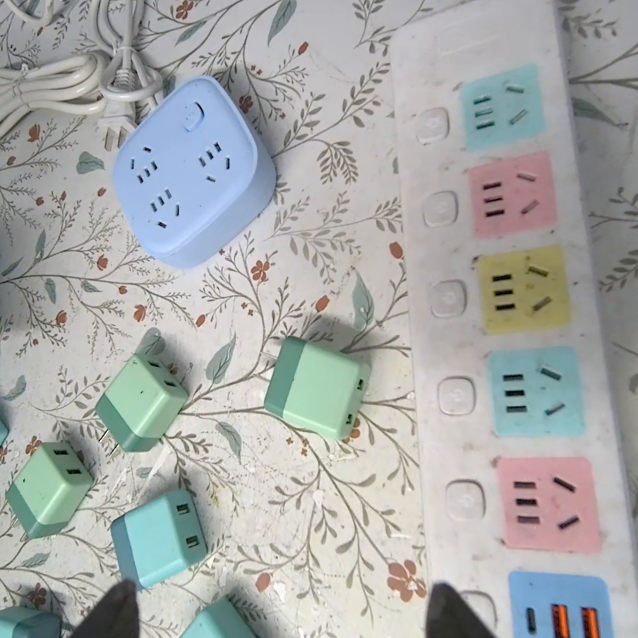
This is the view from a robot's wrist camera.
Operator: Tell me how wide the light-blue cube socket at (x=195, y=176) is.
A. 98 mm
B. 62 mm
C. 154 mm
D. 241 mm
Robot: A
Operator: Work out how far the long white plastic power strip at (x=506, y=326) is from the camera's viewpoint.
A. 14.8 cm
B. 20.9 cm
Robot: B
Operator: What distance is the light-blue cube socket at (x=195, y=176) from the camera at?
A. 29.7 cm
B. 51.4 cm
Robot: A
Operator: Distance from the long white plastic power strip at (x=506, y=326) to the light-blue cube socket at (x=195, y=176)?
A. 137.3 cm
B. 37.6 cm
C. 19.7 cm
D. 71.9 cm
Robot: C
